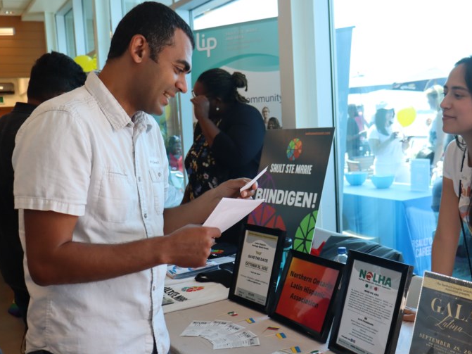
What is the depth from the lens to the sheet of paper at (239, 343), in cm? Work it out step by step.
Edges: (212, 346), (259, 340)
Actual span across the view ≈ 14.3 cm
Span in the image = √((259 - 212)² + (346 - 340)²) = 47 px
Focal length ≈ 490 px
Depth = focal length · actual span / span in the image = 490 · 14.3 / 47 = 149.1 cm
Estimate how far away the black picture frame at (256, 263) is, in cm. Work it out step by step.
Edges: (265, 227), (248, 308)
Actual span across the view ≈ 30.2 cm
Span in the image = √((265 - 248)² + (308 - 227)²) = 83 px
Depth = focal length · actual span / span in the image = 490 · 30.2 / 83 = 178.3 cm
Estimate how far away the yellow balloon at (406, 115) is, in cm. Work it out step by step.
Edges: (406, 107), (406, 127)
Actual span across the view ≈ 11.0 cm
Span in the image = 127 - 107 = 20 px
Depth = focal length · actual span / span in the image = 490 · 11.0 / 20 = 269.5 cm
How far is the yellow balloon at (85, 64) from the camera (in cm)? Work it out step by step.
Edges: (73, 59), (96, 59)
Actual span across the view ≈ 26.1 cm
Span in the image = 96 - 73 = 23 px
Depth = focal length · actual span / span in the image = 490 · 26.1 / 23 = 556.0 cm
